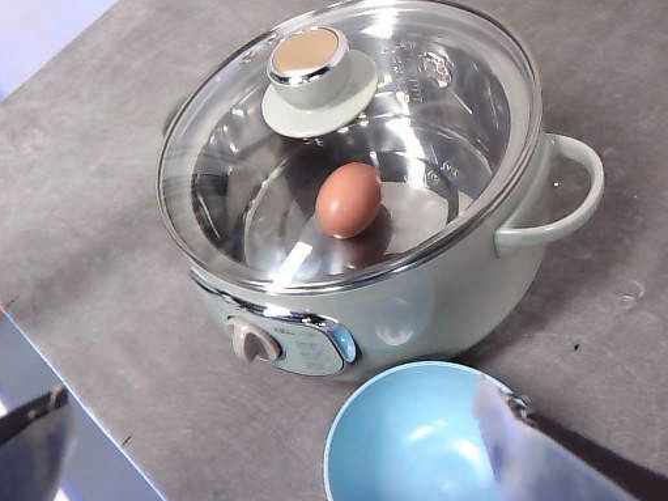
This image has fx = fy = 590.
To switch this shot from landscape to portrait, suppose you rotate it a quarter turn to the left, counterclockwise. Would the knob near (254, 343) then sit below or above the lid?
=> below
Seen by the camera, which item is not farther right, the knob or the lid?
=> the knob
